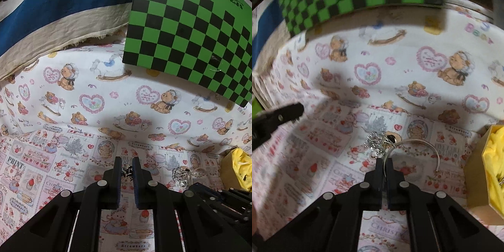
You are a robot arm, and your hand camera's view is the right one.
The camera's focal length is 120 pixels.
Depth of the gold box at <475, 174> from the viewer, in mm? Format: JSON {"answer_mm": 81}
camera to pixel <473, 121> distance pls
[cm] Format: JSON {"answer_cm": 11.6}
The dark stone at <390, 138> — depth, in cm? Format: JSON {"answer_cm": 14.6}
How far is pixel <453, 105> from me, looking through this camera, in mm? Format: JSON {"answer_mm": 116}
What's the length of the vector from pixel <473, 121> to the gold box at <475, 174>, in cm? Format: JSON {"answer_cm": 7.0}
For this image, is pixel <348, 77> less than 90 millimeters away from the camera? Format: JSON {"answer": false}
